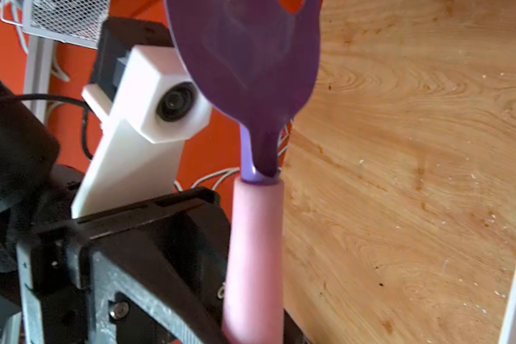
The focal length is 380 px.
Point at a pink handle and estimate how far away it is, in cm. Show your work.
Location: (260, 328)
Opposite edges: (222, 317), (283, 319)
Size in pixels = √((283 − 222)² + (319 − 317)²) = 61 px
Actual size ≈ 2.3 cm
Depth = focal length × actual size ÷ size in pixels = 380 × 2.3 ÷ 61 = 14.3 cm
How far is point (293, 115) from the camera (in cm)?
14.0
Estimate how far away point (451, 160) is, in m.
0.406
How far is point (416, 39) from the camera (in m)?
0.476
